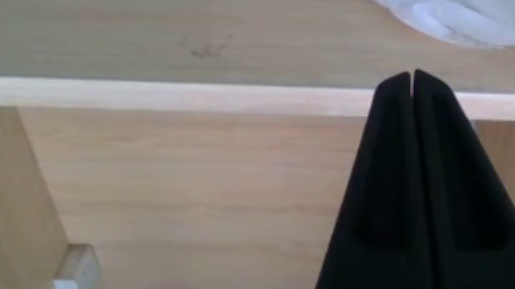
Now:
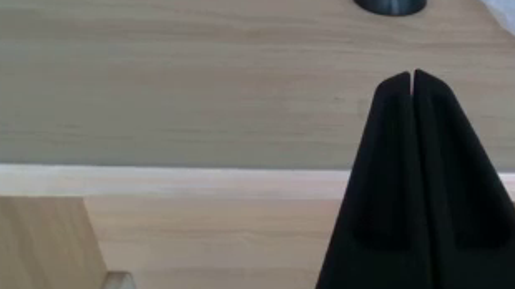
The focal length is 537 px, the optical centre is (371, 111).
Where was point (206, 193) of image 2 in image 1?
[26, 99]
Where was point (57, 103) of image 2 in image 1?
out of view
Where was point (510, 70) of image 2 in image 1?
[338, 12]
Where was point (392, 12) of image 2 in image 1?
out of view
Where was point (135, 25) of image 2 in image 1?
out of view
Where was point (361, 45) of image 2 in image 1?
out of view
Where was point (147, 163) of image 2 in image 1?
out of view
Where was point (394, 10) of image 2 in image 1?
out of view
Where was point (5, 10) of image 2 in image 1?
out of view
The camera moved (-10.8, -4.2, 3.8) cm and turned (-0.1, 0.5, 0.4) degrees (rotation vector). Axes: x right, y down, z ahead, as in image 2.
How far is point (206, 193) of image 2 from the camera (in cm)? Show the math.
Match in image 1: (26, 99)
Lens distortion: small
With the camera's turn undone = (26, 99) rotated by (0.1, -0.5, -0.4) degrees = (19, 100)
Disparity in x = 19 − 206 = -187 px
Pixels from centre = 19 − 371 = -352 px
Depth = (focal length × move right − pixels from centre × move ahead) ÷ disparity = (537 × (-10.8) − (-352) × 3.8) ÷ (-187) = (-5799.6 − (-1337.6)) ÷ (-187) = -4462 ÷ (-187) = 23.9 cm
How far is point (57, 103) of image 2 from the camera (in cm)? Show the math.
Match in image 1: out of view, so can't triangulate
Depth ≈ 25.7 cm
